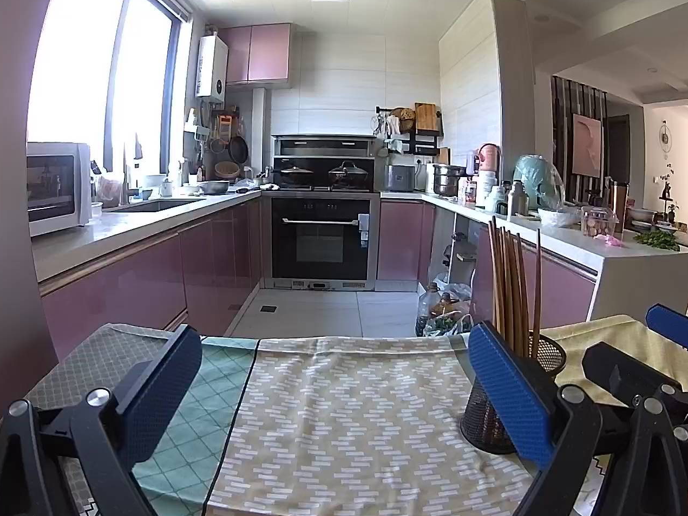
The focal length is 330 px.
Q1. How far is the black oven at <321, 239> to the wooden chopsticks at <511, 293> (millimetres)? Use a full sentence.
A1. As the crow flies, the black oven at <321, 239> to the wooden chopsticks at <511, 293> is 2291 millimetres.

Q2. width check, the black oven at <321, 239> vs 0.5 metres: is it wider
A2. Yep.

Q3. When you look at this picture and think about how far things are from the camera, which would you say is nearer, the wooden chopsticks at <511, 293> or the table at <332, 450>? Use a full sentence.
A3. Out of the wooden chopsticks at <511, 293> and the table at <332, 450>, closest to the camera is the table.

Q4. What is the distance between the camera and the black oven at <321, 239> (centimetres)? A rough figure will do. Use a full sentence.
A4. Relative to the camera, the black oven at <321, 239> sits at a depth of 258 centimetres.

